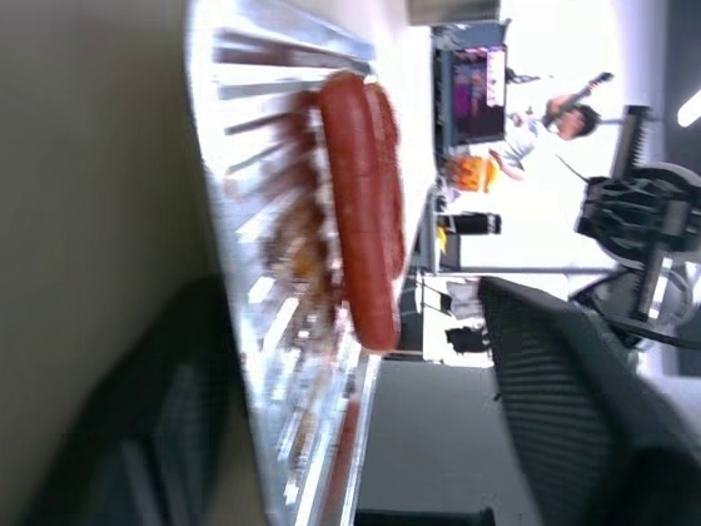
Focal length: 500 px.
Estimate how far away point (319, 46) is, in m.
0.135
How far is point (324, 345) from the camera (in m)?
0.132
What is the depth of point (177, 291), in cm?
8.3
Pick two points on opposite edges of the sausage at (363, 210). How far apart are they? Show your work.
Physical size ≈ 1.2 cm
Opposite edges: (335, 215), (381, 208)
Size in pixels = √((381 - 335)² + (215 - 208)²) = 47 px
